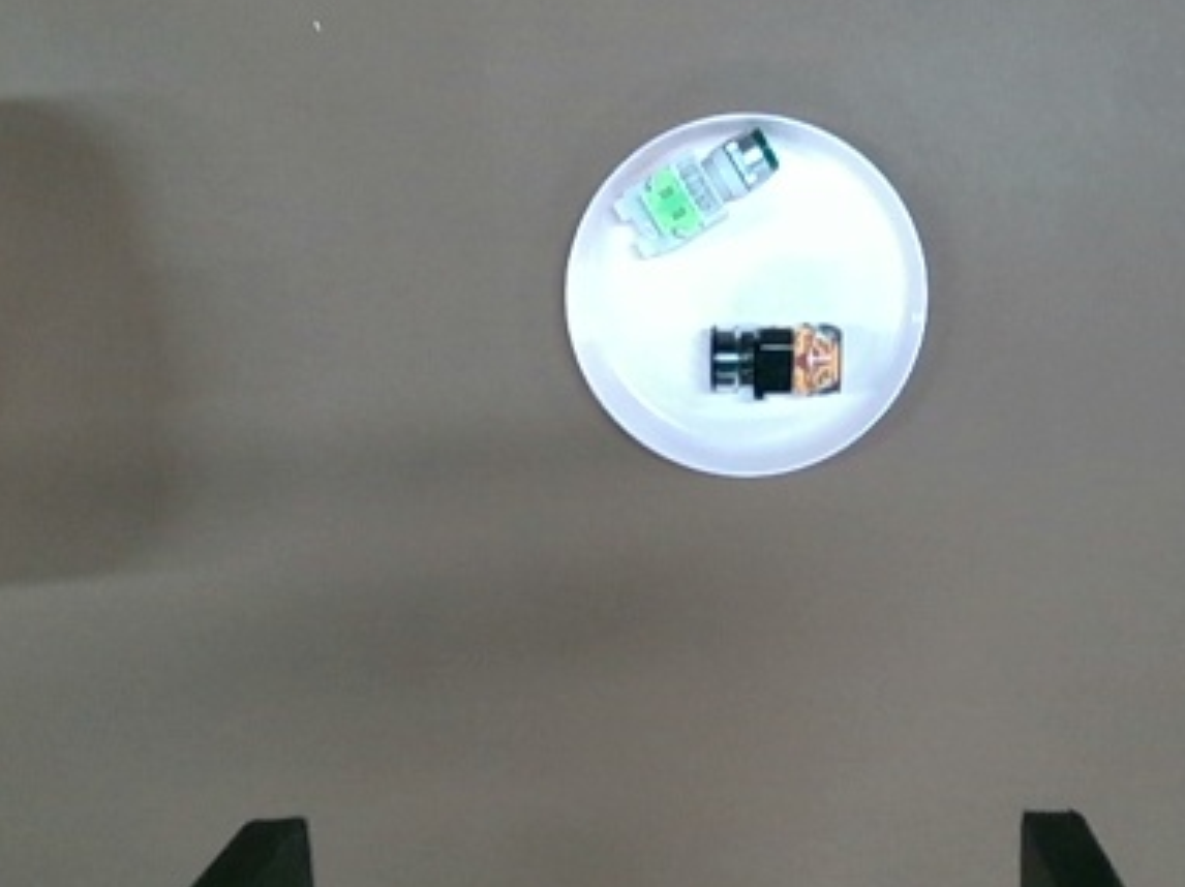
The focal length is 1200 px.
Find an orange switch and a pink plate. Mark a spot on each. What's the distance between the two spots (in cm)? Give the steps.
Orange switch: at (780, 361), depth ≈ 62.8 cm
Pink plate: at (839, 243), depth ≈ 62.5 cm
Difference across the image ≈ 6.8 cm
Depth difference = 62.8 - 62.5 = 0.3 cm
Distance = √(difference across the image² + depth difference²) = √(6.8² + 0.3²) = 6.8 cm
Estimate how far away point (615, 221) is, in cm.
61.6
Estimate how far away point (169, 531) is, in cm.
65.4
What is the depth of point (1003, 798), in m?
0.666
